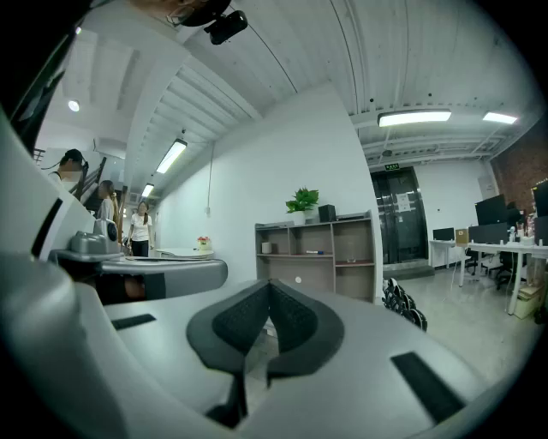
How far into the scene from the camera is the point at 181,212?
238.6 cm

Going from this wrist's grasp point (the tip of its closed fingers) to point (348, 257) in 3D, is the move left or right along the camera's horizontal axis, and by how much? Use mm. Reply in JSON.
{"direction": "right", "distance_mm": 547}

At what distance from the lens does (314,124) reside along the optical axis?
104.8 cm

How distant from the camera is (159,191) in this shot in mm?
3580

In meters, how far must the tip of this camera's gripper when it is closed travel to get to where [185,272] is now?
0.063

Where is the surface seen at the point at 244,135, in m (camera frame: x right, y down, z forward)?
(-0.378, -1.119, 1.579)

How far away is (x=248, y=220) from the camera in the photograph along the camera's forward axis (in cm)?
133.7

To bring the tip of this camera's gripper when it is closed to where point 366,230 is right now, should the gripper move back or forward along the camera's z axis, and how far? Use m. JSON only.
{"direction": "forward", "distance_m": 0.665}

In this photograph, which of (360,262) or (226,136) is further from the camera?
(226,136)

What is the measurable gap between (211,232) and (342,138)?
73.03 inches

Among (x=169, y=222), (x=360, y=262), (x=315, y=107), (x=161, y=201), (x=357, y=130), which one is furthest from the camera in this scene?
(x=161, y=201)

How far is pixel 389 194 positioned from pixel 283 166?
3190 millimetres

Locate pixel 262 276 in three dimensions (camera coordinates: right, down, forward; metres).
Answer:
(-0.084, 0.527, 1.070)

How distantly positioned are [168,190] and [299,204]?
402.0cm

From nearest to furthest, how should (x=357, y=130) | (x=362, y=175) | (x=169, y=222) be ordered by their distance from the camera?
1. (x=362, y=175)
2. (x=357, y=130)
3. (x=169, y=222)

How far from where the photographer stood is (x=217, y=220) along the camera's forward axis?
5.379 ft

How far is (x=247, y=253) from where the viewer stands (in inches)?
51.09

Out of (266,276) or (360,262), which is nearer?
(360,262)

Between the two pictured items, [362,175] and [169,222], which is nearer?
[362,175]

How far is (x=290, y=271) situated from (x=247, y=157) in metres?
1.347

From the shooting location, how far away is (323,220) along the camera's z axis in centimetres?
83.8

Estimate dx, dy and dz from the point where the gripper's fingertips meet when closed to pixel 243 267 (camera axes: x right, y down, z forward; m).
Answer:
(-0.297, 0.497, 1.201)

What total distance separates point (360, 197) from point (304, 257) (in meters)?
0.618

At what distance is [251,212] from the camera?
133.5cm

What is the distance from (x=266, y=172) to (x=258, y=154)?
0.292 metres

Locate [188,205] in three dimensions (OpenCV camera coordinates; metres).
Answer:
(-1.577, -0.212, 2.195)

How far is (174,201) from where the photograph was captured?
272.3 cm
